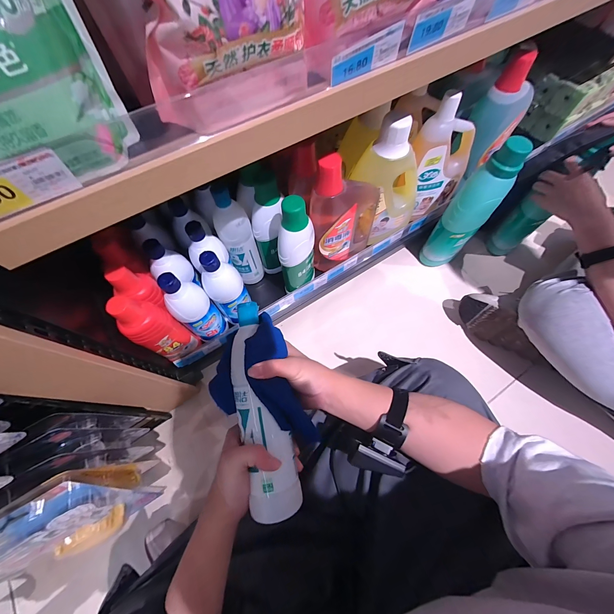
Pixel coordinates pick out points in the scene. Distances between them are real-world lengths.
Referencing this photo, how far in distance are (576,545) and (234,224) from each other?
544mm

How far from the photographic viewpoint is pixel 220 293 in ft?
1.542

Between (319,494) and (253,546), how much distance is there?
0.115 m

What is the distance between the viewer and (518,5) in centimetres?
36.8

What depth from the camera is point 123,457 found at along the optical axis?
476 mm

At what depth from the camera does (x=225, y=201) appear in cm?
44.8

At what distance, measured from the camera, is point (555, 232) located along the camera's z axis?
801mm

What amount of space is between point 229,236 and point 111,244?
18.2 centimetres

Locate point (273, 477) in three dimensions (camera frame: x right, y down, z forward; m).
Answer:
(-0.040, 0.205, 0.327)

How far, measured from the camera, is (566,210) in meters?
0.532

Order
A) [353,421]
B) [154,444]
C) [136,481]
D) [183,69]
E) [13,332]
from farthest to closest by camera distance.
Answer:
[154,444], [136,481], [353,421], [13,332], [183,69]

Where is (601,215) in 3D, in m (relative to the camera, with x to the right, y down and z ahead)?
(0.541, -0.169, 0.497)

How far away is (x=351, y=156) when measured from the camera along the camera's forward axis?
586 millimetres

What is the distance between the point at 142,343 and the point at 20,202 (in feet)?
0.875

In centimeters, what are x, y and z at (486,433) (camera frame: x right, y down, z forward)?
(21.4, 15.1, 32.3)

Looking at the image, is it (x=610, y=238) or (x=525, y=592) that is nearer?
(x=525, y=592)

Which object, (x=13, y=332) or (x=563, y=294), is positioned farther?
(x=563, y=294)

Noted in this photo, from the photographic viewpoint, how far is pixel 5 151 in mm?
202

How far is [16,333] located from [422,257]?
79.9 cm

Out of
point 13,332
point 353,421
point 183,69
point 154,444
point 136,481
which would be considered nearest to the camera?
point 183,69

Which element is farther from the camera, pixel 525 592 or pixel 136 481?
pixel 136 481

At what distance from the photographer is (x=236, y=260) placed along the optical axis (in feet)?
1.860

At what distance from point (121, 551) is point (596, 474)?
772 mm
